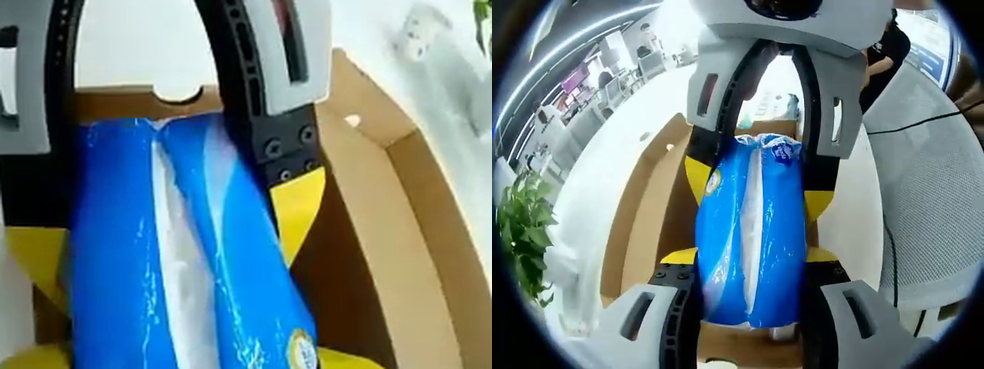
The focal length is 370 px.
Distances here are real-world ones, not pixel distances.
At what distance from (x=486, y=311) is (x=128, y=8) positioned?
474 mm

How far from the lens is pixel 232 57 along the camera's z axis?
9.7cm

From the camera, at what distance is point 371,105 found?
10.93 inches

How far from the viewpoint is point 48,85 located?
3.22 inches

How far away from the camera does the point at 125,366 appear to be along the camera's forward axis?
72mm

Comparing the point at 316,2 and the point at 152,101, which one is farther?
the point at 152,101

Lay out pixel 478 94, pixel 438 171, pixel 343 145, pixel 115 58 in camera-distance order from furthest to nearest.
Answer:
1. pixel 478 94
2. pixel 115 58
3. pixel 438 171
4. pixel 343 145

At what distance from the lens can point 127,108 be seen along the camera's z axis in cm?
20.2

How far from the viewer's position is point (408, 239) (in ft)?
0.84

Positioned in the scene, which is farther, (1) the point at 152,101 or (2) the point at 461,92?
(2) the point at 461,92

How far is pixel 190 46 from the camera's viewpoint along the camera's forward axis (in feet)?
1.23

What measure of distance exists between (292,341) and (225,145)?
0.06 metres

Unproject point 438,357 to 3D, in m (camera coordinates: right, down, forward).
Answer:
(0.134, 0.116, 0.208)

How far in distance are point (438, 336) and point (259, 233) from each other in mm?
205

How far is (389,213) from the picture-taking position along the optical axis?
0.25 m

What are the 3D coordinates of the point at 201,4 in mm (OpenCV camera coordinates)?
(-11, -50, 94)

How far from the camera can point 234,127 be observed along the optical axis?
0.364ft

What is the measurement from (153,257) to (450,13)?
3.312 ft

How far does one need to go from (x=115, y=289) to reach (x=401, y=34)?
0.57 metres

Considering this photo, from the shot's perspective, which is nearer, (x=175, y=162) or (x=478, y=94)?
(x=175, y=162)

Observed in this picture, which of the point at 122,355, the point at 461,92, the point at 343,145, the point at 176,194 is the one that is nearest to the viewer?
the point at 122,355

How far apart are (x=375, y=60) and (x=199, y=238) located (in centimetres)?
46.5

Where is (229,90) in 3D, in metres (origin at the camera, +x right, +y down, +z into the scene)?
(-0.004, -0.027, 0.105)
